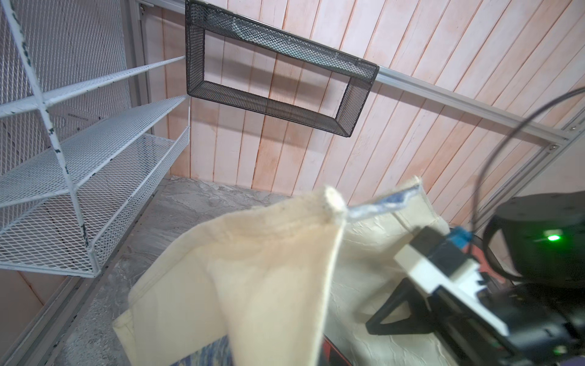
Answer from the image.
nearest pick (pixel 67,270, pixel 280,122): Pixel 67,270
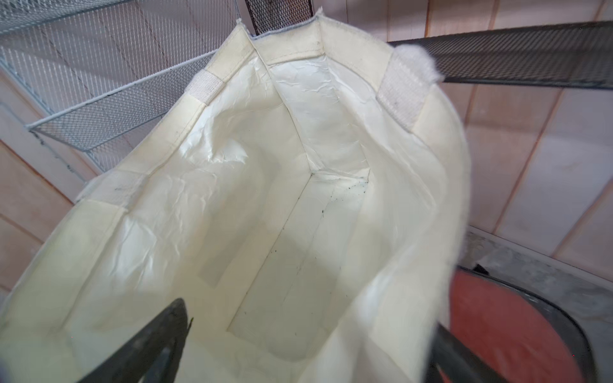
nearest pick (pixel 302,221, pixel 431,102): Pixel 431,102
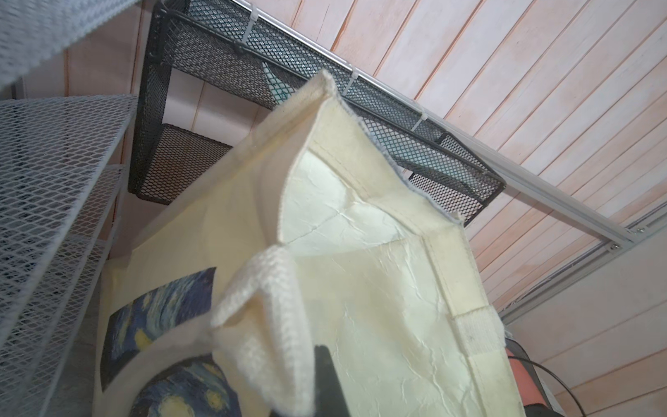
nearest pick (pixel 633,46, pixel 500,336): Pixel 500,336
